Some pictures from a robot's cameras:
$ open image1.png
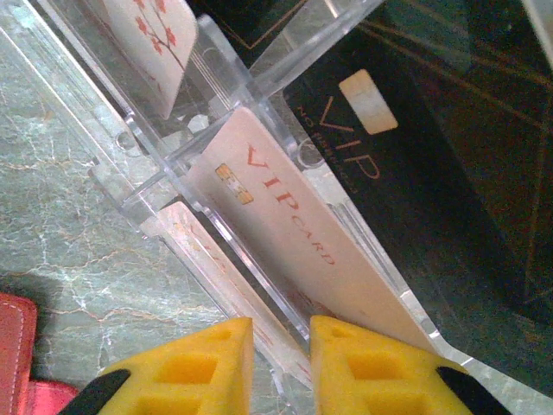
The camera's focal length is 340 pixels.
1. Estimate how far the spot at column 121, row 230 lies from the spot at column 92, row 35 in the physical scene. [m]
0.07
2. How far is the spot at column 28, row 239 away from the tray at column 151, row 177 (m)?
0.06
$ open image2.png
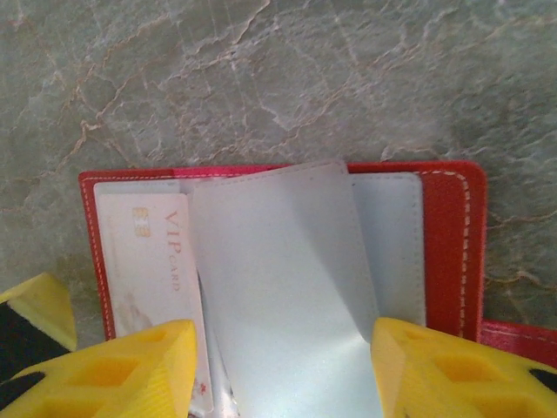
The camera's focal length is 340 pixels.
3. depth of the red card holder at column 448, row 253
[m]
0.09
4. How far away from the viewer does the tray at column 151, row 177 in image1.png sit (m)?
0.13
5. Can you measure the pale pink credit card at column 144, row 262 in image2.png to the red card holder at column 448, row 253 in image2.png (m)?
0.12
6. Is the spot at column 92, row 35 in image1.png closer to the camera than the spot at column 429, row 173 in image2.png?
no
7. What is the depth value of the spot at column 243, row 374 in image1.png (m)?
0.08
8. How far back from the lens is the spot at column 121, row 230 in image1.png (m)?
0.13
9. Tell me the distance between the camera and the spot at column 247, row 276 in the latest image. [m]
0.11
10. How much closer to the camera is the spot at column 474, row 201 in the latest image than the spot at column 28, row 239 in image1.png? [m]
0.05
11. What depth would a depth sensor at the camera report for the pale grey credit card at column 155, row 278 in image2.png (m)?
0.14
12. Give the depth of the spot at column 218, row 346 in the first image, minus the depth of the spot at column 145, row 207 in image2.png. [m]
-0.06
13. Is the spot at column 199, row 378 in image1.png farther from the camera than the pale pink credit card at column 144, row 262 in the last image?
no
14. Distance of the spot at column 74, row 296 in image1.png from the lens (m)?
0.14
